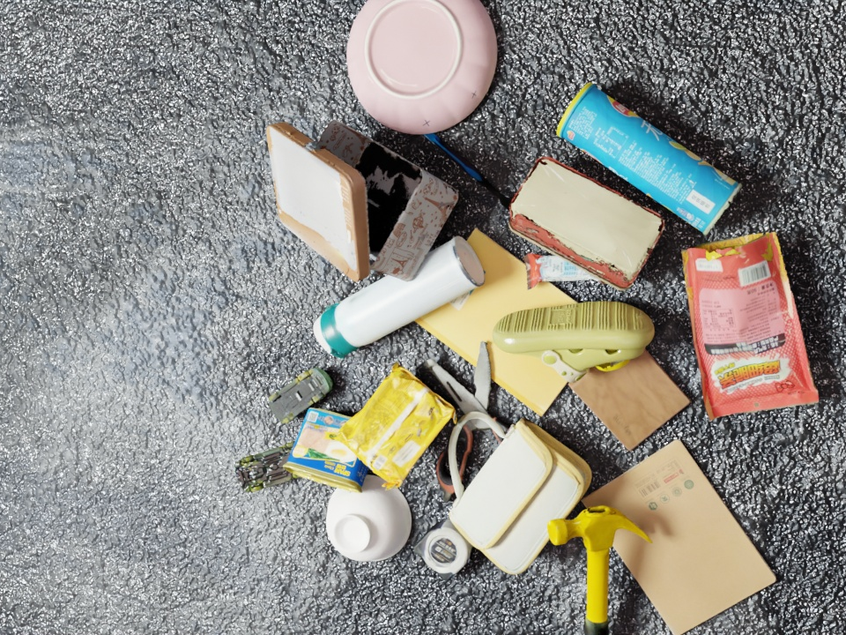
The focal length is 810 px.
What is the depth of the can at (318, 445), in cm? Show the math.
Endpoints: (291, 447), (368, 469)
Actual size ≈ 10.2 cm
Size in pixels = √((368 − 291)² + (469 − 447)²) = 80 px
Depth = focal length × actual size ÷ size in pixels = 810 × 10.2 ÷ 80 = 103.3 cm
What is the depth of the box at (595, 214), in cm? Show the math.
Endpoints: (519, 188), (648, 259)
Actual size ≈ 17.0 cm
Size in pixels = √((648 − 519)² + (259 − 188)²) = 147 px
Depth = focal length × actual size ÷ size in pixels = 810 × 17.0 ÷ 147 = 93.7 cm
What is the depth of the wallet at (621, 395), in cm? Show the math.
Endpoints: (590, 370), (647, 437)
Actual size ≈ 10.7 cm
Size in pixels = √((647 − 590)² + (437 − 370)²) = 88 px
Depth = focal length × actual size ÷ size in pixels = 810 × 10.7 ÷ 88 = 98.5 cm
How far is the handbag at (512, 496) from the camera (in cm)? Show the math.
Endpoints: (560, 442), (479, 550)
Actual size ≈ 16.6 cm
Size in pixels = √((560 − 479)² + (550 − 442)²) = 135 px
Depth = focal length × actual size ÷ size in pixels = 810 × 16.6 ÷ 135 = 99.6 cm
